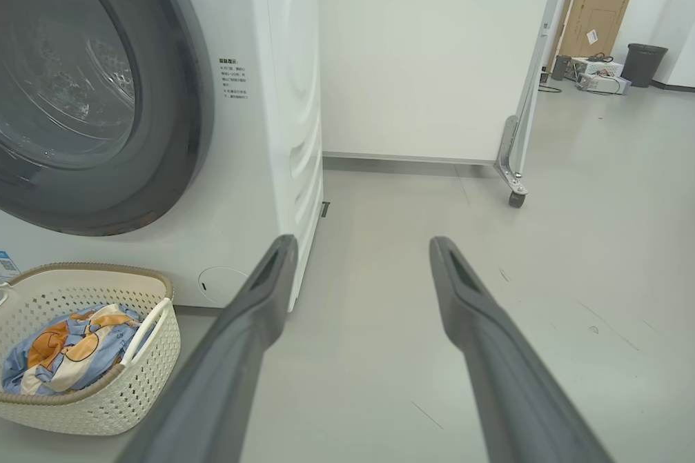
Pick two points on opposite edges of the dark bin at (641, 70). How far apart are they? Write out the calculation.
Actual size ~ 25.3 cm
Opposite edges: (638, 86), (648, 45)
Size in the image = sqrt((648 - 638)**2 + (86 - 45)**2) = 42 px
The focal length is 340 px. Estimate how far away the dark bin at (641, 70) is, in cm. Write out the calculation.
Depth = focal length * actual size / size in the image = 340 * 25.3 / 42 = 204.8 cm
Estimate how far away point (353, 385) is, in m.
0.490
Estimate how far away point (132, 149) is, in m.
0.404
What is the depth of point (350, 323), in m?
0.583
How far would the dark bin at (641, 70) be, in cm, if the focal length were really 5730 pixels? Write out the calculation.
Depth = focal length * actual size / size in the image = 5730 * 25.3 / 42 = 3451.6 cm
